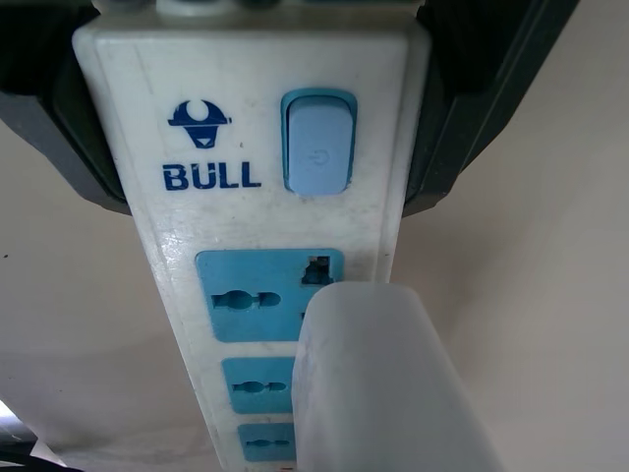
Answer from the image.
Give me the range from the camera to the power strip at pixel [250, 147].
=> Estimated at 0.068m.
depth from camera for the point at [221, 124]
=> I'd say 0.065m.
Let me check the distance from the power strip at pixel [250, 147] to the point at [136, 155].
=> It's about 0.020m.
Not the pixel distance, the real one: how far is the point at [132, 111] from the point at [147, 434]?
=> 0.187m
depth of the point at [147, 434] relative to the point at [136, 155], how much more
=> The point at [147, 434] is 0.127m farther back.
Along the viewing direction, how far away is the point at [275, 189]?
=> Approximately 0.073m.
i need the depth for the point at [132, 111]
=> I'd estimate 0.063m.
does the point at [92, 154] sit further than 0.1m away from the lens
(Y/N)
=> N
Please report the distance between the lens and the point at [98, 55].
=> Estimated at 0.059m.
